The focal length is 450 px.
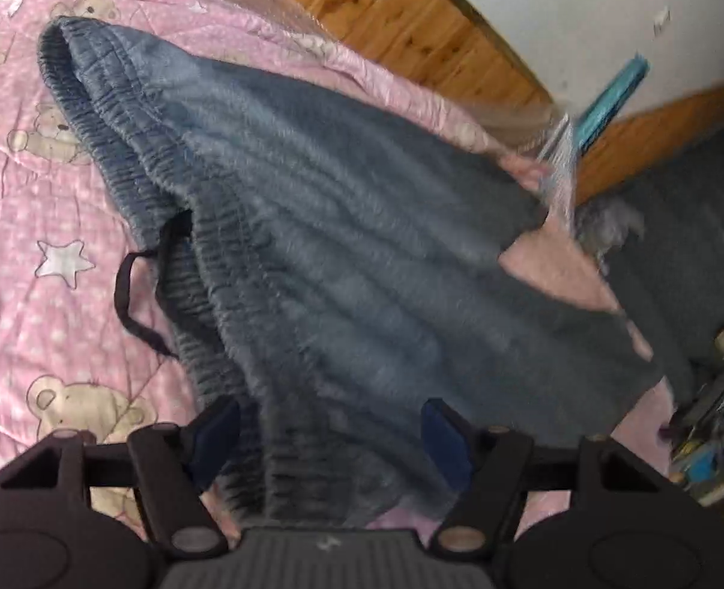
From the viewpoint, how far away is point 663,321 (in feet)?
5.998

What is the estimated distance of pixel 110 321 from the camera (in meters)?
0.164

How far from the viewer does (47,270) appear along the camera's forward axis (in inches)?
6.08

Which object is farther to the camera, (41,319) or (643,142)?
(643,142)

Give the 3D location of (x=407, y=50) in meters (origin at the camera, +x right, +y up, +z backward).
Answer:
(0.086, 0.426, -0.690)

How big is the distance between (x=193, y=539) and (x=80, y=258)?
162mm

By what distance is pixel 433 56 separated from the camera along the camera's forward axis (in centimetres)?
73.1

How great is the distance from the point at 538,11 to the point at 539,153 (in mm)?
491

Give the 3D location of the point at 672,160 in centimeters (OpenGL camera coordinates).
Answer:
(195.7, 83.3, -217.8)

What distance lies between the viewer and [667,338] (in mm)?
1806

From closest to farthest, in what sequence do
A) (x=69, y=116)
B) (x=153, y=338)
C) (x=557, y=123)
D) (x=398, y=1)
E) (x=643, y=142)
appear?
(x=153, y=338) → (x=69, y=116) → (x=398, y=1) → (x=557, y=123) → (x=643, y=142)

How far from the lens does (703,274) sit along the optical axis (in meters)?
1.945

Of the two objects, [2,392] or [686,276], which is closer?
[2,392]

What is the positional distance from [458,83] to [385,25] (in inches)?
10.52

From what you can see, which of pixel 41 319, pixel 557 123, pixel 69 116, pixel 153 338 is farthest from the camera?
pixel 557 123

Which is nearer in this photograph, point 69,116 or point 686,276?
point 69,116

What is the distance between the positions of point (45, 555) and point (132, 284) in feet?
0.517

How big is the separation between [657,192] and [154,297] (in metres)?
2.705

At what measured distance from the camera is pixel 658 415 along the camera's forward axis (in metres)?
0.690

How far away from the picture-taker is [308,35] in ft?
1.769

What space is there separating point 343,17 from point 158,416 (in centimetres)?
62.0

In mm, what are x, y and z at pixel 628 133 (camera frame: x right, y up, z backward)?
(1138, 676, -1538)

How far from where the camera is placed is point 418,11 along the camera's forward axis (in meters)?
0.618
